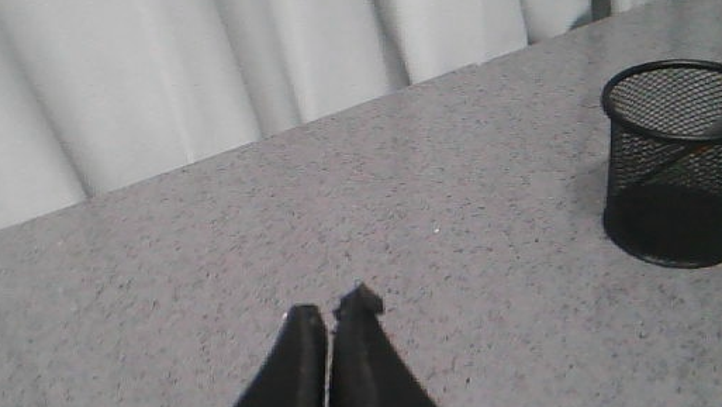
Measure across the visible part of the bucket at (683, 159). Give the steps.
Physical size ≈ 12.5 cm
Opposite edges: (690, 61), (690, 268)
Size in the image = 268 - 61 = 207 px
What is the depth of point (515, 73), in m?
0.64
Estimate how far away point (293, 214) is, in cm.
52.0
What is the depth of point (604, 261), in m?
0.43
